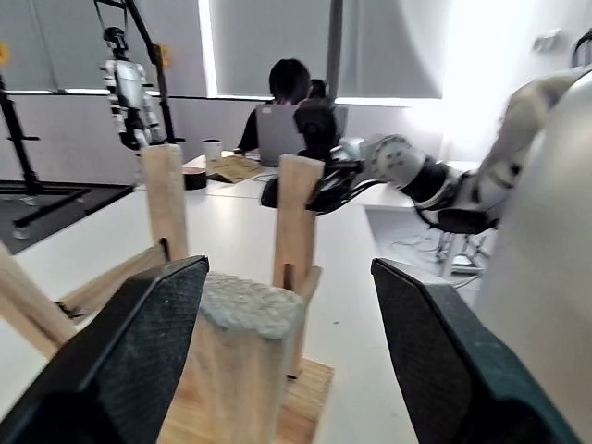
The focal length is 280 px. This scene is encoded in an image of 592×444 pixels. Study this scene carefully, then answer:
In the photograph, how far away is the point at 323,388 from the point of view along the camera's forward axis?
29.7 cm

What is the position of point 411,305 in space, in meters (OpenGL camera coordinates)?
(0.029, -0.016, -0.072)

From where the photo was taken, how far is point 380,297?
0.308ft

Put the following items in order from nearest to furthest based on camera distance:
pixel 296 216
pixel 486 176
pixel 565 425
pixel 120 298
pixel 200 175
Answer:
1. pixel 565 425
2. pixel 120 298
3. pixel 296 216
4. pixel 486 176
5. pixel 200 175

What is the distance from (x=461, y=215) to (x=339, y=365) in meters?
0.259

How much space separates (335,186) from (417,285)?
0.657 ft

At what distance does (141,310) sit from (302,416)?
0.261 m

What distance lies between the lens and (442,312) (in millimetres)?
62

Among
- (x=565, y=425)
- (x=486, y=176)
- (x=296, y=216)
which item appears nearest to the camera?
(x=565, y=425)

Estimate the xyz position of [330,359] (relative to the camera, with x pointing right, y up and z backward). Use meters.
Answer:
(0.041, -0.142, -0.338)

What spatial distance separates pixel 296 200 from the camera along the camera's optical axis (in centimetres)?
23.3

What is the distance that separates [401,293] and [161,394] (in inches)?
2.63

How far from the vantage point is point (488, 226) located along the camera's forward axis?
14.98 inches

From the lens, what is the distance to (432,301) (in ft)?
0.212

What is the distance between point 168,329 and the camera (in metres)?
0.073

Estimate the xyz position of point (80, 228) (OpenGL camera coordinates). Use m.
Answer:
(-0.449, 0.029, -0.585)

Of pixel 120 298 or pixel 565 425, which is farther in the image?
pixel 120 298

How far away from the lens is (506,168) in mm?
333

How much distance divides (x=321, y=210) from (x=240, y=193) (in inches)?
24.69

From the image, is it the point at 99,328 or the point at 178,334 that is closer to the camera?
the point at 99,328

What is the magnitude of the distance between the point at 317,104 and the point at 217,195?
58.9 centimetres

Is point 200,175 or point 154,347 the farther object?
point 200,175

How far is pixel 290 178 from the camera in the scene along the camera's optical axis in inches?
9.00
